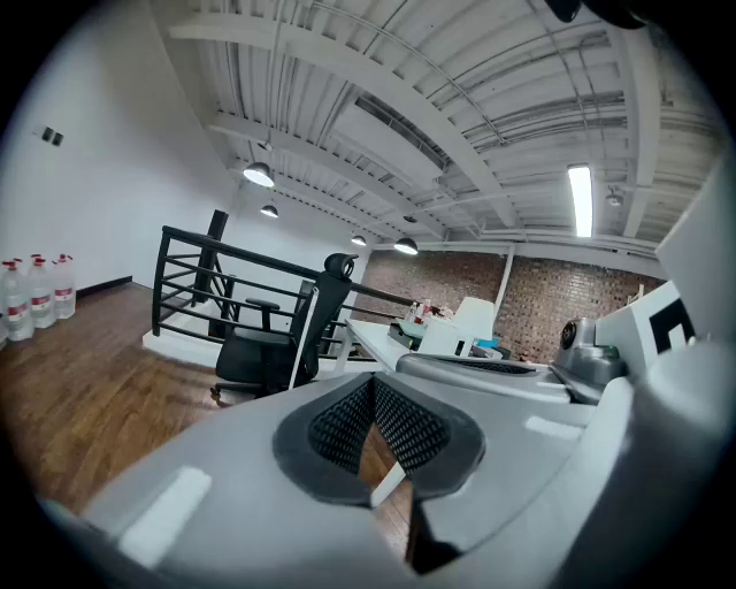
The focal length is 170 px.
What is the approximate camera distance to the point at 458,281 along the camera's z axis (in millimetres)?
3910

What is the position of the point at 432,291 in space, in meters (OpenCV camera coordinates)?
(1.703, 0.016, 4.502)

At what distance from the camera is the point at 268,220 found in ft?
16.813

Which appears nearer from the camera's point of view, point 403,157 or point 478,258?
point 403,157

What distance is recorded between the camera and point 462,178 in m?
2.303

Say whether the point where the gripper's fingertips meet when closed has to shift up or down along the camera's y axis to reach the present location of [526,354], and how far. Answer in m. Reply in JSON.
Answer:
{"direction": "down", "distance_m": 1.047}

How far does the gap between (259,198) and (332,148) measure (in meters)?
3.822

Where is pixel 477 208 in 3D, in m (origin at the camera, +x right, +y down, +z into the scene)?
(2.130, -1.622, 2.909)

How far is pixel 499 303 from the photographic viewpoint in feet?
9.292

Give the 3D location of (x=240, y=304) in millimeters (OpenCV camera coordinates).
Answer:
(-1020, 105, 1192)

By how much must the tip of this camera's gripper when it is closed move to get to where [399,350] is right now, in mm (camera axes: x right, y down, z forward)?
(146, 250, 744)

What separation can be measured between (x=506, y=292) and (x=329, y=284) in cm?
341.4

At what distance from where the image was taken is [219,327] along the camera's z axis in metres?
3.037

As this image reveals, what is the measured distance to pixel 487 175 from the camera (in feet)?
6.143

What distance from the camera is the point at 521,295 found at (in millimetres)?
2613

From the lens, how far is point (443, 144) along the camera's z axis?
1.523 metres

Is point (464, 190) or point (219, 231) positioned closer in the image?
point (219, 231)

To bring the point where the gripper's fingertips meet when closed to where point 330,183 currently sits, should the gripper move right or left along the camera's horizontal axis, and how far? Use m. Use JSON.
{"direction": "left", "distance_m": 0.996}

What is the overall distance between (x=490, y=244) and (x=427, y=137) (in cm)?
259.0

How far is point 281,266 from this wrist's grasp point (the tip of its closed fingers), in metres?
1.371

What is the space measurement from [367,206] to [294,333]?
4.624 meters

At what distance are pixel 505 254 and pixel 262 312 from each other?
13.665 ft

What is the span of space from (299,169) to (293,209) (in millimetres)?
2233

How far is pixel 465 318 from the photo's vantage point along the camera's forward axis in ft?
2.430

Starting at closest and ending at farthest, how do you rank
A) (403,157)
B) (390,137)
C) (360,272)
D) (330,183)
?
(390,137), (403,157), (330,183), (360,272)

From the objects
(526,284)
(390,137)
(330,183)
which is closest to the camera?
(390,137)

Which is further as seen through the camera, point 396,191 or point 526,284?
point 396,191
